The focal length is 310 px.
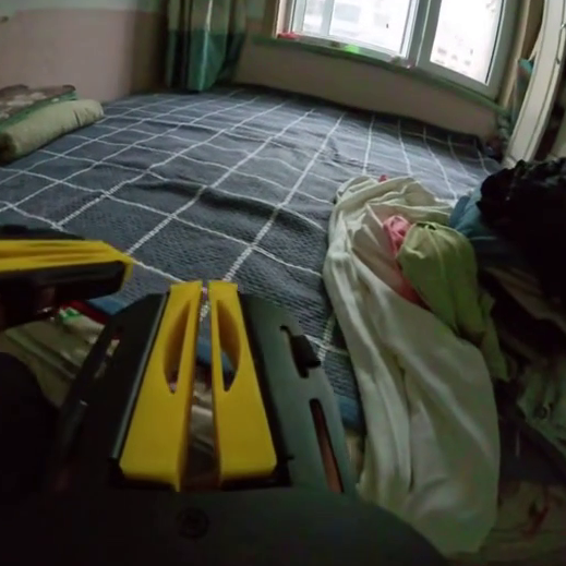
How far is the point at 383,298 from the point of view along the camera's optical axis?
1.438 ft

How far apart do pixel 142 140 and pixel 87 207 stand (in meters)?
0.47

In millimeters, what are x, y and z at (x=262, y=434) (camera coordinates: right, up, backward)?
(-4, -35, -65)

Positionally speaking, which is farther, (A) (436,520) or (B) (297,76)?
(B) (297,76)

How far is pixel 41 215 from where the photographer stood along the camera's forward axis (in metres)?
0.48

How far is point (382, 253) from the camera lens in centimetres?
50.7

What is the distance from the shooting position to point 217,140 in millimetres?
957

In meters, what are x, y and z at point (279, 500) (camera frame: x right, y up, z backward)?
(0.001, -0.040, -0.049)

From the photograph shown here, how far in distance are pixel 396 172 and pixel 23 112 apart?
1318 mm

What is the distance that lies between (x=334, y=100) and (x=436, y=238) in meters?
1.69

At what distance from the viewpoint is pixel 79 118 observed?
2.840 feet

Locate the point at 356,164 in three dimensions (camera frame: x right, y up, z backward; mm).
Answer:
(270, 415, -1044)

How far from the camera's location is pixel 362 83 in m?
1.64

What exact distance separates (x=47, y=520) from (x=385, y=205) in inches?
26.61

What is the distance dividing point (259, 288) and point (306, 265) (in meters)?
0.12

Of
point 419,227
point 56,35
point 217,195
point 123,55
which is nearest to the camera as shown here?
point 419,227

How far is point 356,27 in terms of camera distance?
5.367ft

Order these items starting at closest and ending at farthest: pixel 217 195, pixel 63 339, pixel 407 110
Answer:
1. pixel 63 339
2. pixel 217 195
3. pixel 407 110

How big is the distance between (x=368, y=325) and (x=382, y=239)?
16.3 centimetres

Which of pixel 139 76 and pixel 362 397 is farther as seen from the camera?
pixel 139 76

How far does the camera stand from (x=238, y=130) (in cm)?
108.6

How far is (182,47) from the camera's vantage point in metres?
1.48

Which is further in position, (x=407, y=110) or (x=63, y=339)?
(x=407, y=110)
